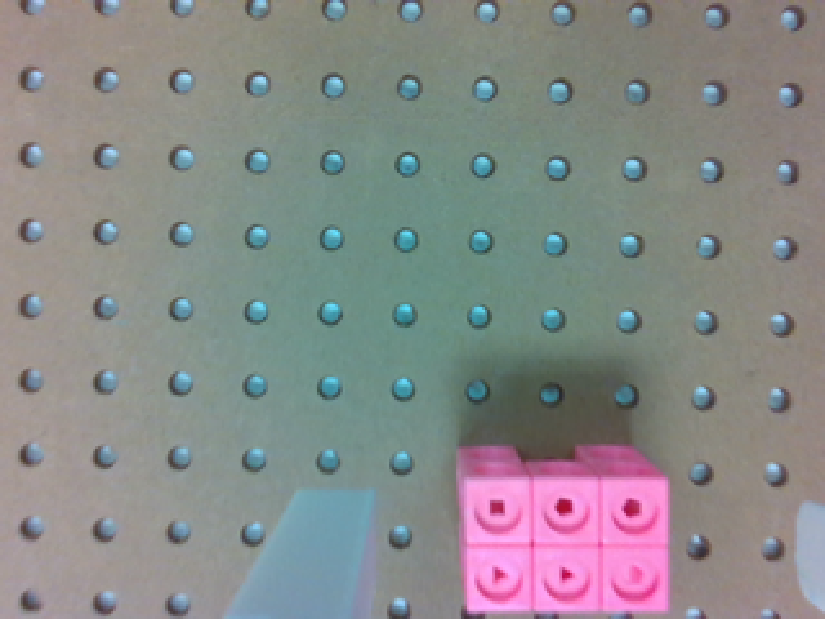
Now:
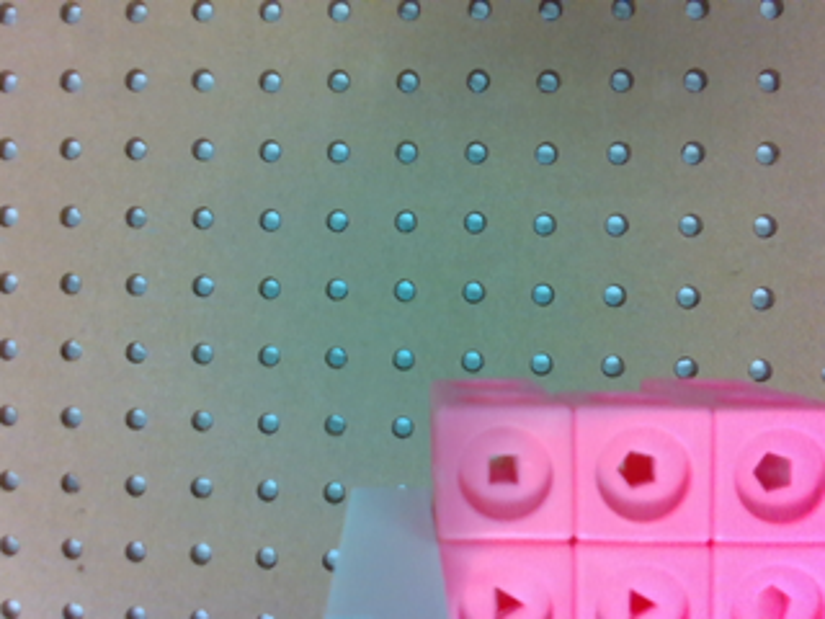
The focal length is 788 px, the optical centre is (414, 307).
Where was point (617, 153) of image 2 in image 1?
[628, 244]
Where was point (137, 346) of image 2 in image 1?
[109, 447]
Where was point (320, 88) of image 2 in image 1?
[313, 171]
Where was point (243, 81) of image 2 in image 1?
[228, 160]
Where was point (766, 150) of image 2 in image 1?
[783, 245]
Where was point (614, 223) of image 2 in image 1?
[625, 317]
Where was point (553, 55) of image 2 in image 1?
[562, 141]
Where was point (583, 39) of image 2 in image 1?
[595, 125]
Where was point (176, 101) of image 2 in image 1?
[152, 180]
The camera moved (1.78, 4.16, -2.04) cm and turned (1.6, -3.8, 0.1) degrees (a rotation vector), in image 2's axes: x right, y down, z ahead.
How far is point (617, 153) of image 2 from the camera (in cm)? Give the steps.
Match in image 1: (628, 244)
Lens distortion: small
Corrected for the turn = (628, 244) rotated by (-1.6, 3.8, -0.1) degrees = (685, 265)
Parallax in y = 265 - 153 = 112 px
Pixels from centre = 265 - 307 = -42 px
Depth = (focal length * move down - pixels from centre * move ahead) / parallax = (788 * 4.16 - (-42) * (-2.04)) / 112 = (3278.08 - 85.68) / 112 = 3192.4 / 112 = 28.5 cm
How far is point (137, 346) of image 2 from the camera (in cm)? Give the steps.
Match in image 1: (109, 447)
Lens distortion: small
Corrected for the turn = (109, 447) rotated by (-1.6, 3.8, -0.1) degrees = (166, 467)
Parallax in y = 467 - 346 = 121 px
Pixels from centre = 467 - 307 = 160 px
Depth = (focal length * move down - pixels from centre * move ahead) / parallax = (788 * 4.16 - 160 * (-2.04)) / 121 = (3278.08 - (-326.4)) / 121 = 3604.48 / 121 = 29.8 cm
